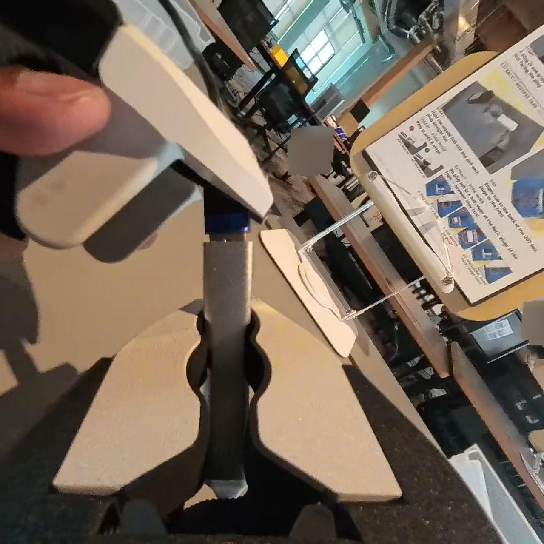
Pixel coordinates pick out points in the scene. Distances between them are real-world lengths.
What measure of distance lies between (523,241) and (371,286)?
4.271ft

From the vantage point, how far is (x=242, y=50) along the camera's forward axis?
2.59m

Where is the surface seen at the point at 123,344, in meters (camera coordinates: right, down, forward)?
(-0.095, 0.048, 0.204)

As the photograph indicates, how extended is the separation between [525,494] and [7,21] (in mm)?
2212

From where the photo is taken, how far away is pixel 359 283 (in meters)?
1.83

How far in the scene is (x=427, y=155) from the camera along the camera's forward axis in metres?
0.57

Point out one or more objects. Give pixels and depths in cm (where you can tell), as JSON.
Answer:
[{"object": "slim grey hub", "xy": [226, 283], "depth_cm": 10.9}, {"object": "instruction board", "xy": [507, 164], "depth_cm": 55.0}, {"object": "clear acrylic stand", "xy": [361, 275]}]

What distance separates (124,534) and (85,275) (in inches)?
7.82

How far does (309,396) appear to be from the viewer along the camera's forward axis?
83 millimetres

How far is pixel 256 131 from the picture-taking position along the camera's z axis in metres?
5.14

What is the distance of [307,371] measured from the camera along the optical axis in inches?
3.62

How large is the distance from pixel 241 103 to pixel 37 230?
529.5cm

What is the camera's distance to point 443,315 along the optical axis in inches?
153.46

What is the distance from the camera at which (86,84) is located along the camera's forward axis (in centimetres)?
8.3

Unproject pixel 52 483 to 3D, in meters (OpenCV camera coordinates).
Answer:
(-0.040, 0.039, 0.053)
